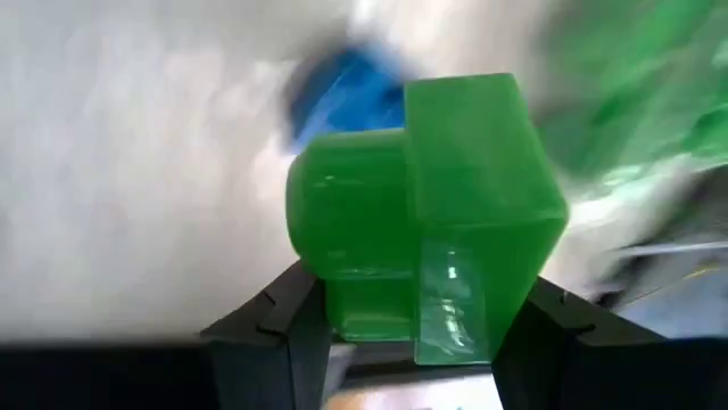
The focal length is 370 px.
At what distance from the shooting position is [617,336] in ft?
0.19

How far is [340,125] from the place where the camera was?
200 millimetres

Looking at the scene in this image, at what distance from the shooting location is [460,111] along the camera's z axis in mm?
65

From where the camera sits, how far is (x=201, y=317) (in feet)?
0.85

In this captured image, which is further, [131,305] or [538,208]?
[131,305]

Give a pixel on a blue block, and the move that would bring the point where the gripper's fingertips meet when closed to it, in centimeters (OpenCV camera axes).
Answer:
[347,84], offset (-1.8, -8.0, 7.9)

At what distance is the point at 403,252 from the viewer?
0.06 meters

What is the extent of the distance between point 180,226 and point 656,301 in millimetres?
483

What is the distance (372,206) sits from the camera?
0.06m

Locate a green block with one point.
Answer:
(423, 216)

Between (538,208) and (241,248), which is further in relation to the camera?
(241,248)

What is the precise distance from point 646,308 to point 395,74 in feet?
1.36

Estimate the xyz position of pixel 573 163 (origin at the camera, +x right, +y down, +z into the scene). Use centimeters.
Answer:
(15.2, -3.0, 26.2)

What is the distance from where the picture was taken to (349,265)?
0.07 meters

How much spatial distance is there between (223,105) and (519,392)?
168mm

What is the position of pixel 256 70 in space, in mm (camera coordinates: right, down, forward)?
(-50, -64, 173)

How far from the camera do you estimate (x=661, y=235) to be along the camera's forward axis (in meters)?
0.34

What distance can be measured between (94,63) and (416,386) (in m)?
0.39

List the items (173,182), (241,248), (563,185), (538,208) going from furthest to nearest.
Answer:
1. (563,185)
2. (241,248)
3. (173,182)
4. (538,208)
